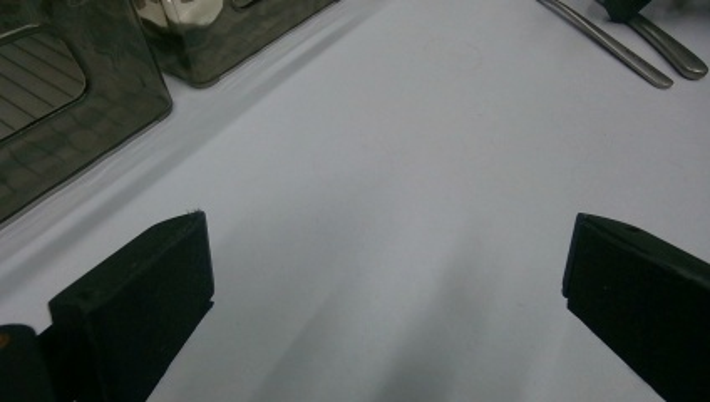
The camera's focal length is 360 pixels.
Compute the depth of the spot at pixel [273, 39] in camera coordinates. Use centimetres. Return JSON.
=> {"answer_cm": 23.4}
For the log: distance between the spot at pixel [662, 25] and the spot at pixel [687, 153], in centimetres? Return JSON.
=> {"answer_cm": 14.9}
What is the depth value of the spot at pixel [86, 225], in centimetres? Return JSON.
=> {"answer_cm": 15.4}
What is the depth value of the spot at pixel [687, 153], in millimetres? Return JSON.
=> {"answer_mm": 198}
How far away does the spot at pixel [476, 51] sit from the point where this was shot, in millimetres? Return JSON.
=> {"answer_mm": 249}
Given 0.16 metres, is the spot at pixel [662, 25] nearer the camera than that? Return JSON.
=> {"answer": false}
